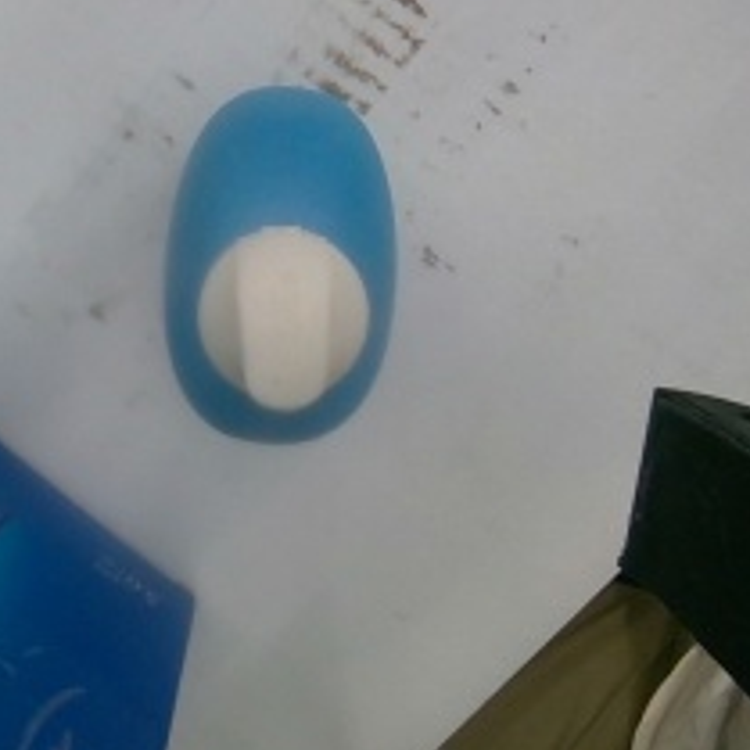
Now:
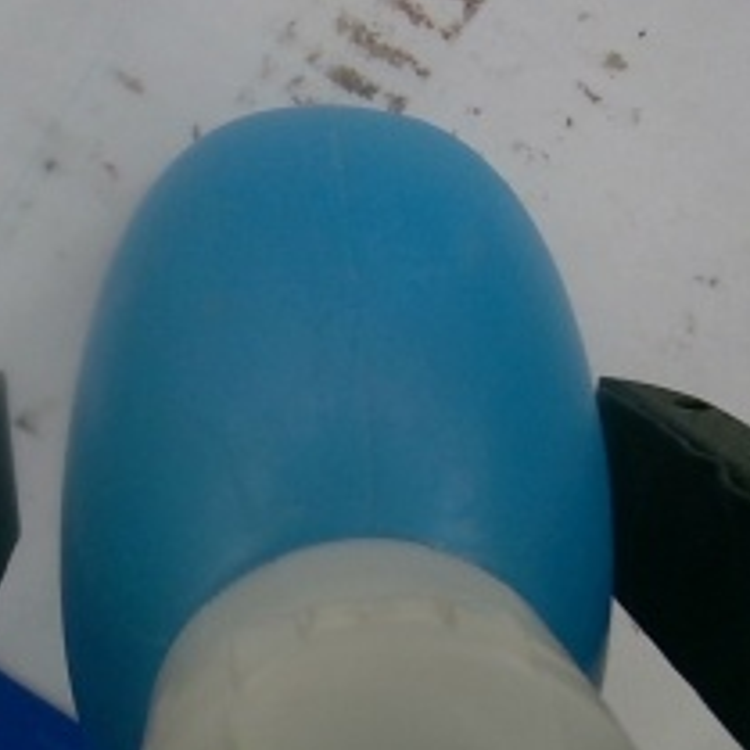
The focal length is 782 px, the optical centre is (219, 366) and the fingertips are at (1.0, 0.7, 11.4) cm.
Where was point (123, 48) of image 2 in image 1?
[183, 58]
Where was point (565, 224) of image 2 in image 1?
[474, 195]
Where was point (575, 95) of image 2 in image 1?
[483, 108]
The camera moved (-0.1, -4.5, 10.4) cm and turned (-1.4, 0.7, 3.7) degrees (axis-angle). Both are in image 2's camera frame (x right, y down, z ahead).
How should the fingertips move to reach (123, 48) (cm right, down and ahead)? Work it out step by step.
Same point in image 1: (183, 58)
Lens distortion: small
Without the rotation = (183, 58) rotated by (1.4, -0.7, -3.7) degrees = (152, 39)
Shift in x = 152 − 123 = 29 px
Pixels from centre = 152 − 219 = -67 px
Depth = (focal length × move right − pixels from centre × move ahead) ÷ shift = (782 × (-0.1) − (-67) × 10.4) ÷ 29 = (-78.2 − (-696.8)) ÷ 29 = 618.6 ÷ 29 = 21.3 cm
Right of the camera = (x − centre x) × depth ÷ focal length = (123 − 219) × 21.3 ÷ 782 = -2.6 cm
Down from the camera = (y − centre y) × depth ÷ focal length = (48 − 366) × 21.3 ÷ 782 = -8.7 cm
Offset = (right, down, depth) − fingertips = (-2.6, -8.7, 21.3) − (1.0, 0.7, 11.4) = (-3.6, -9.4, 9.9) cm
Would the fingertips close on that exact spot? no
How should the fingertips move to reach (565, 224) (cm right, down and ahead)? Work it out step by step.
Same point in image 1: (474, 195)
Lens distortion: small
Without the rotation = (474, 195) rotated by (1.4, -0.7, -3.7) degrees = (453, 160)
Shift in x = 453 − 565 = -112 px
Pixels from centre = 453 − 219 = 234 px
Depth = (focal length × move right − pixels from centre × move ahead) ÷ shift = (782 × (-0.1) − 234 × 10.4) ÷ (-112) = (-78.2 − 2433.6) ÷ (-112) = -2511.8 ÷ (-112) = 22.4 cm
Right of the camera = (x − centre x) × depth ÷ focal length = (565 − 219) × 22.4 ÷ 782 = 9.9 cm
Down from the camera = (y − centre y) × depth ÷ focal length = (224 − 366) × 22.4 ÷ 782 = -4.1 cm
Offset = (right, down, depth) − fingertips = (9.9, -4.1, 22.4) − (1.0, 0.7, 11.4) = (8.9, -4.8, 11.0) cm
Would the fingertips close on that exact spot? no
